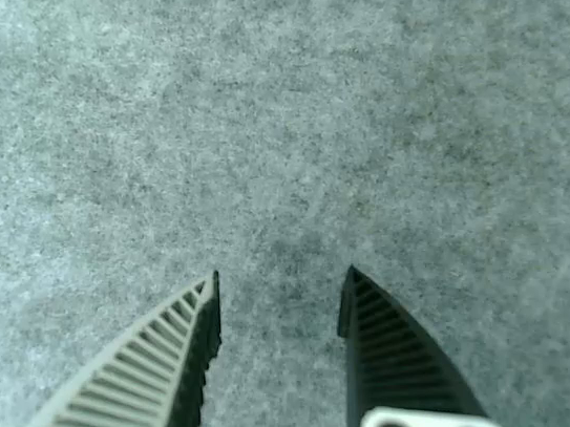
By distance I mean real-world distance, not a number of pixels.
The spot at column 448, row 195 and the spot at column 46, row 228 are 13.8 cm apart.
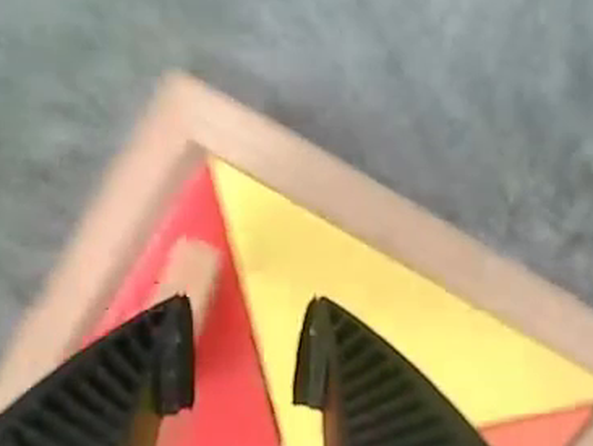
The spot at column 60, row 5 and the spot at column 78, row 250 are 4.6 cm apart.
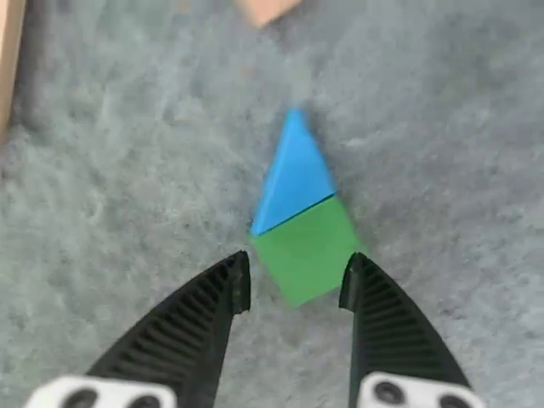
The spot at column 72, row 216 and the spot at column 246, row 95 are 7.8 cm apart.
